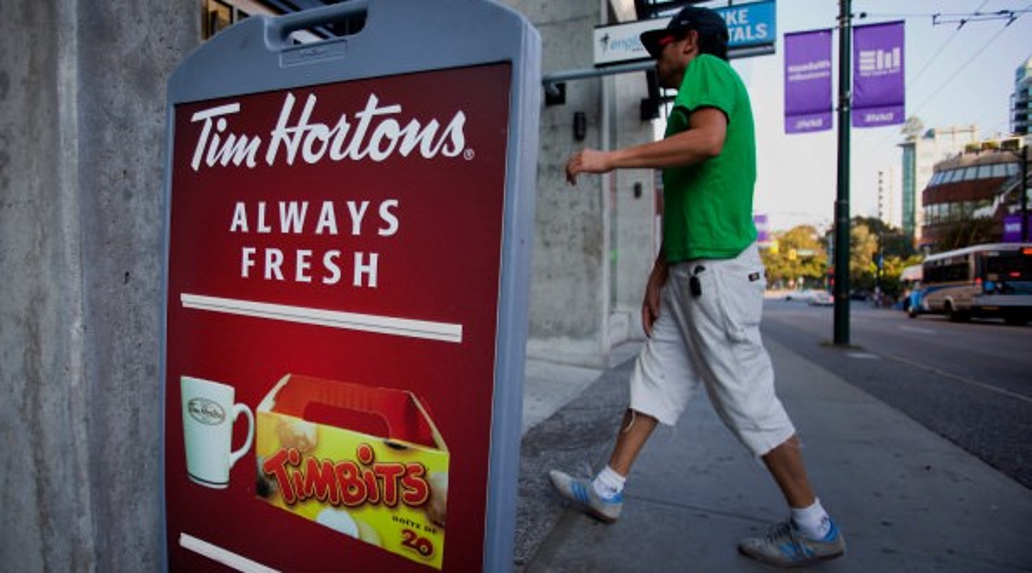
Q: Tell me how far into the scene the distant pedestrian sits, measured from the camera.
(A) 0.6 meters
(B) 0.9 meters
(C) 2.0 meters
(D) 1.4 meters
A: C
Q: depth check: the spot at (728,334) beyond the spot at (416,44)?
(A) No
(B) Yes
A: B
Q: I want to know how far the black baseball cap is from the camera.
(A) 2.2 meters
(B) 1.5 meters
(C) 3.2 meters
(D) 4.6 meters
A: A
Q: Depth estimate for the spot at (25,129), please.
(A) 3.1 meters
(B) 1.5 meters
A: B
